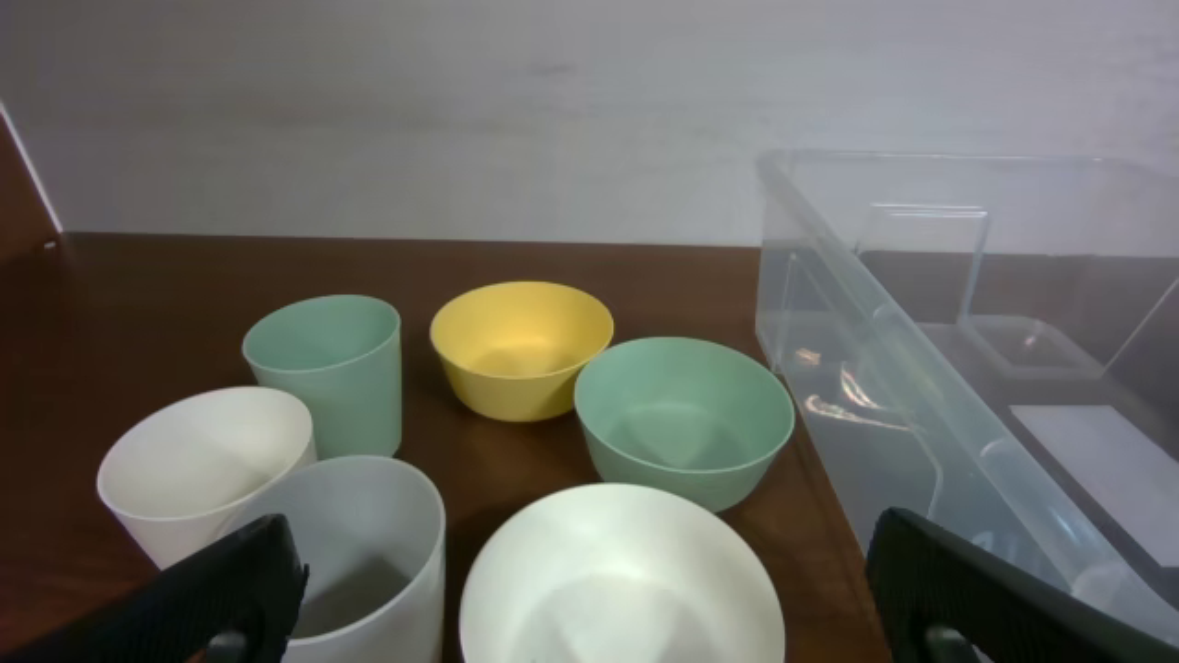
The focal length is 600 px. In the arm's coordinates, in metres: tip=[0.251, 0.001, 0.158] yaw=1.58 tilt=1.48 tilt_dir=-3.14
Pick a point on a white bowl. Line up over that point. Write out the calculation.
White bowl: at (616, 579)
Going straight down, the gripper lands: below the picture
Offset right in the picture ≈ 0.016 m
Offset up in the picture ≈ 0.113 m
Picture right, in the arm's axes = (cos(yaw), sin(yaw)) = (cos(1.58), sin(1.58)) = (-0.009, 1.000)
Picture up, in the arm's axes = (-sin(yaw), cos(yaw)) = (-1.000, -0.009)
Move = offset right × picture right + offset up × picture up = 0.016 × (-0.009, 1.000) + 0.113 × (-1.000, -0.009) = (-0.113, 0.015) m
New position = tip + move = (0.251, 0.001) + (-0.113, 0.015) = (0.138, 0.016) m
Distance to move = √((-0.113)² + 0.015²) = 0.114 m
Lined up before moving (within 0.02 m)? 0.114 ≥ 0.02, so no
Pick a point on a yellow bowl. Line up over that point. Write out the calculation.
Yellow bowl: at (518, 332)
Going straight down, the gripper lands: below the picture
Offset right in the picture ≈ -0.050 m
Offset up in the picture ≈ 0.318 m
Picture right, in the arm's axes = (cos(yaw), sin(yaw)) = (cos(1.58), sin(1.58)) = (-0.009, 1.000)
Picture up, in the arm's axes = (-sin(yaw), cos(yaw)) = (-1.000, -0.009)
Move = offset right × picture right + offset up × picture up = -0.050 × (-0.009, 1.000) + 0.318 × (-1.000, -0.009) = (-0.318, -0.053) m
New position = tip + move = (0.251, 0.001) + (-0.318, -0.053) = (-0.067, -0.052) m
Distance to move = √((-0.318)² + (-0.053)²) = 0.322 m
Lined up before moving (within 0.02 m)? 0.322 ≥ 0.02, so no
